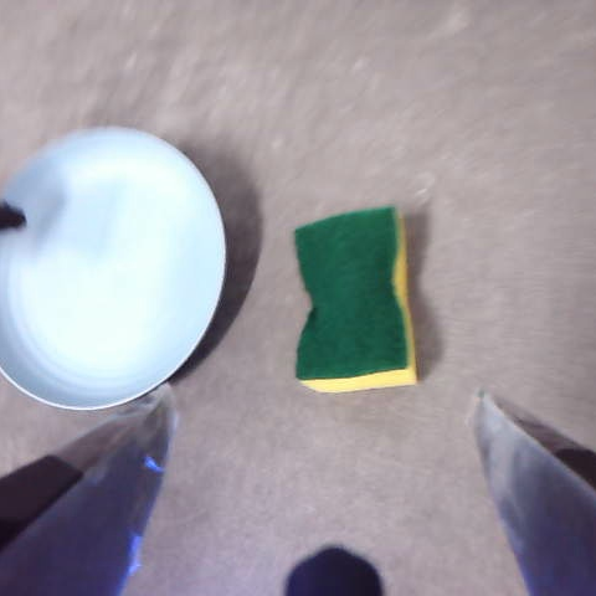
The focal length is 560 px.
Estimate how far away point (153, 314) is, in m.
0.410
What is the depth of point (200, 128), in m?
0.468
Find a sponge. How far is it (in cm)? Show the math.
Pixel: (358, 340)
Opposite edges: (343, 213), (358, 389)
Size in pixels = sqrt((358 - 343)**2 + (389 - 213)**2) = 177 px
True size ~ 10.4 cm
Depth = focal length * true size / size in pixels = 560 * 10.4 / 177 = 32.9 cm
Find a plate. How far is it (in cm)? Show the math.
Pixel: (96, 297)
Opposite edges: (37, 399), (163, 142)
Size in pixels = sqrt((163 - 37)**2 + (399 - 142)**2) = 286 px
True size ~ 21.0 cm
Depth = focal length * true size / size in pixels = 560 * 21.0 / 286 = 41.1 cm
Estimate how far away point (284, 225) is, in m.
0.396
